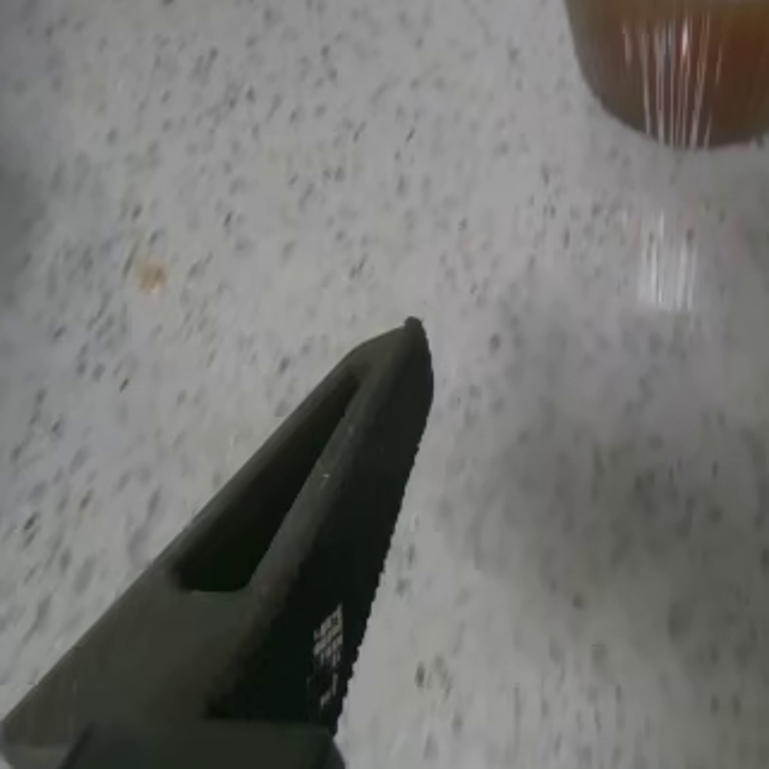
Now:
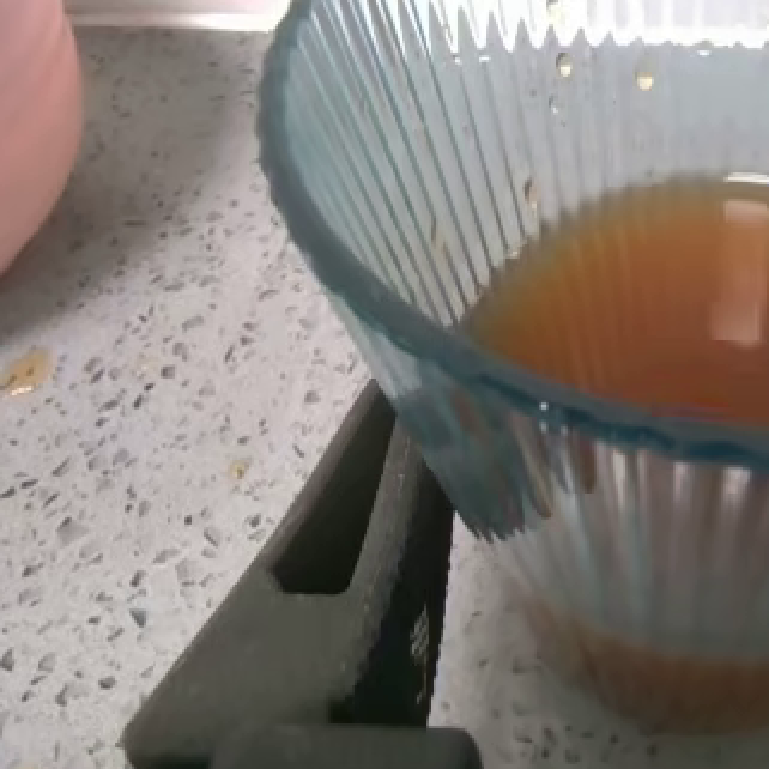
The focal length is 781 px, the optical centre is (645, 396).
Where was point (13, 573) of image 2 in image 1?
[241, 42]
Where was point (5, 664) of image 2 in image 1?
[253, 95]
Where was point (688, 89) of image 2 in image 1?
out of view
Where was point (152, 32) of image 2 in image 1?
out of view
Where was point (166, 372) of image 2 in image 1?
out of view
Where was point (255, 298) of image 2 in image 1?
out of view
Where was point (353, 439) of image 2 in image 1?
on the gripper
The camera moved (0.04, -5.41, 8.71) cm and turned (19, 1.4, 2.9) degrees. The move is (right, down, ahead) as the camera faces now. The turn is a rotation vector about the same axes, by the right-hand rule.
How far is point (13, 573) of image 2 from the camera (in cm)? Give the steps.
Match in image 1: (241, 42)
Lens distortion: too large to triangulate
Depth ≈ 15.3 cm
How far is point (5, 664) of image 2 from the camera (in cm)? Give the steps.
Match in image 1: (253, 95)
Lens distortion: too large to triangulate
Depth ≈ 14.4 cm
